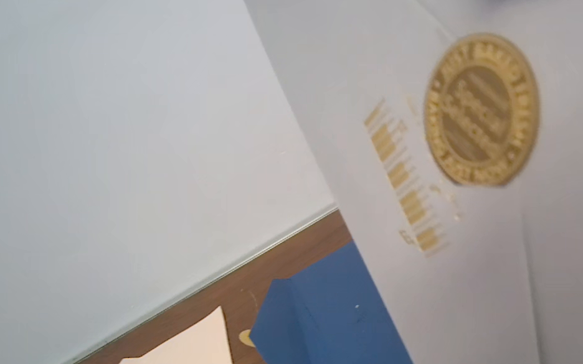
I'm trying to figure out how much farther back the point at (63, 175) is than the point at (514, 191). Any idea? Answer in mm.
Around 487 millimeters
i need the depth for the point at (127, 119)
Answer in mm.
Around 541 millimeters
i need the depth for the point at (13, 235)
Answer in mm.
Around 566 millimeters
Distance, the point at (127, 119) to the point at (217, 352)? Answer in mm.
Around 256 millimeters
Depth reading at the point at (217, 352)? Answer in mm.
Around 476 millimeters
